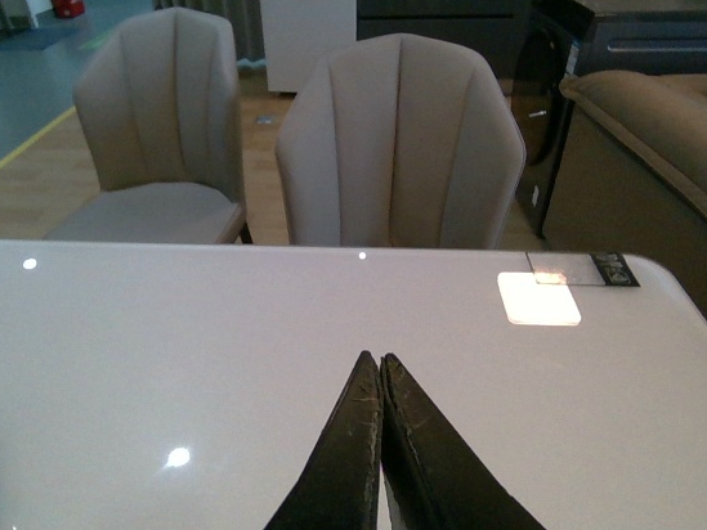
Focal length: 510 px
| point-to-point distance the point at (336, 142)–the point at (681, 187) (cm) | 76.6 |
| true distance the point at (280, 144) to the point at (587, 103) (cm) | 108.3 |
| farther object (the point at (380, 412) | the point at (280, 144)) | point at (280, 144) |
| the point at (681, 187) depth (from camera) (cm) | 114.1 |
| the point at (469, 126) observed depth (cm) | 100.2 |
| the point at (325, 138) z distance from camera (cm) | 102.0 |
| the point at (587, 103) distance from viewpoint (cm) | 157.3 |
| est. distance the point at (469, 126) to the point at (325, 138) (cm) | 28.3 |
